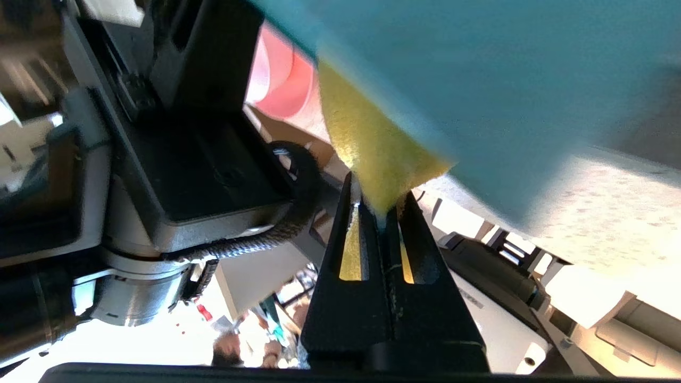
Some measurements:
point (489, 259) camera range (metres)	0.537
camera range gap point (598, 300) over point (659, 184) (metres)	0.762
sensor-to-point (563, 279) distance (metres)	1.032
point (114, 158) range from camera (metres)	0.121
point (620, 330) or point (284, 113) in front	point (284, 113)
point (489, 259) / point (659, 184) distance (metres)	0.328
